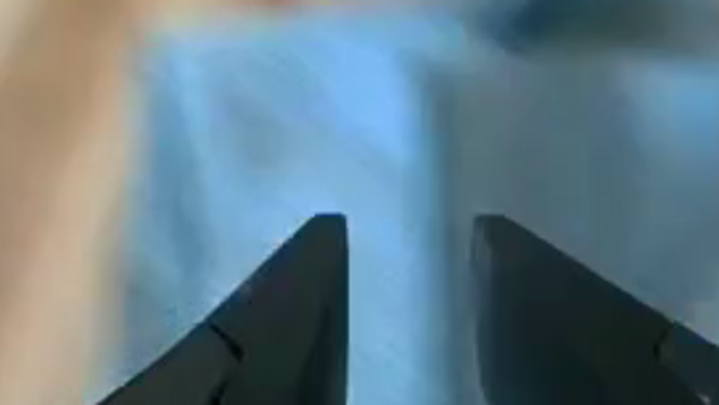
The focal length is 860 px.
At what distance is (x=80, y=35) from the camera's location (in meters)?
0.241

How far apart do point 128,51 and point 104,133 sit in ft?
0.087

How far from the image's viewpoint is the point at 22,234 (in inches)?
8.51

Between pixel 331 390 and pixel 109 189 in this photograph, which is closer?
pixel 331 390

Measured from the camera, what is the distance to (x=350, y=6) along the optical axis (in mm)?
236

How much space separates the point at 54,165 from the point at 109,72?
0.100ft

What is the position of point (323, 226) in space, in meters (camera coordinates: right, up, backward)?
(-0.004, -0.003, -0.102)

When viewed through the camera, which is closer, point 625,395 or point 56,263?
point 625,395

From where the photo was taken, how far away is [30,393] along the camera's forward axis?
0.652 ft

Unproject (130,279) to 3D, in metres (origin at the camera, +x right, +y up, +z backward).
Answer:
(-0.055, -0.018, -0.208)

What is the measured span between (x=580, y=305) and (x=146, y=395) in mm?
40

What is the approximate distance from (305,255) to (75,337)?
129 mm

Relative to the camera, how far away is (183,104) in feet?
0.740

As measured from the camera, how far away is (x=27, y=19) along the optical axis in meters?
0.245

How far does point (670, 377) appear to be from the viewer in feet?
0.221

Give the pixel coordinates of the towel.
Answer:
(442, 157)

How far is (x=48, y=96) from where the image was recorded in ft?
0.764

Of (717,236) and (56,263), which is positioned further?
(56,263)
